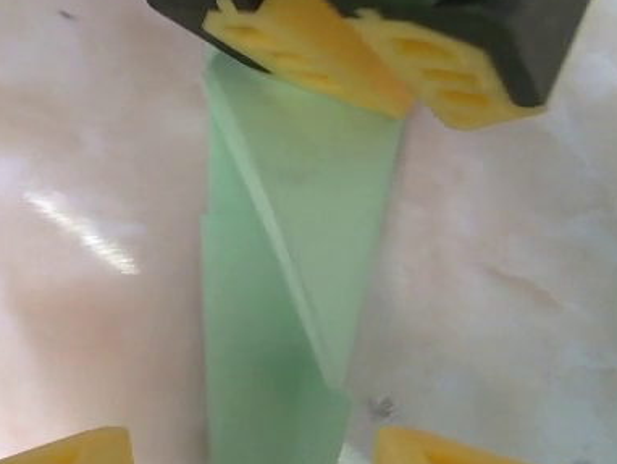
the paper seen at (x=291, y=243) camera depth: 6 in.
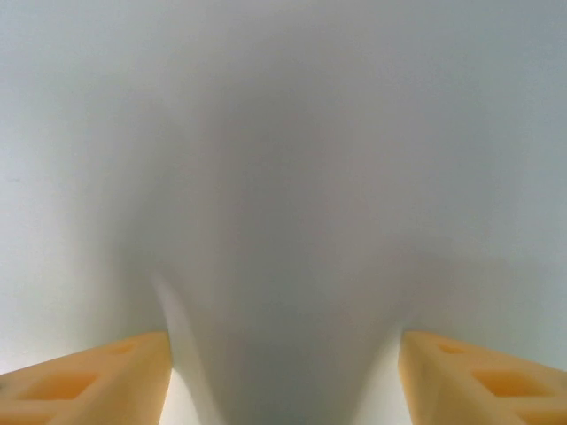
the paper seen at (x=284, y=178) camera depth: 3 in.
